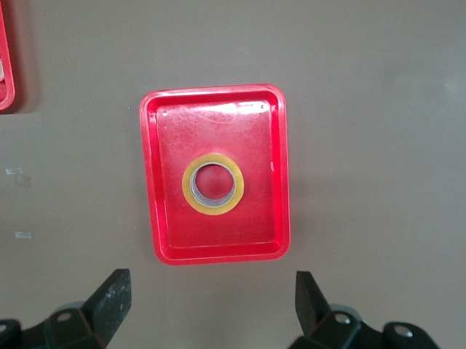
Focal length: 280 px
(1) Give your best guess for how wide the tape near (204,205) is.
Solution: roughly 111 millimeters
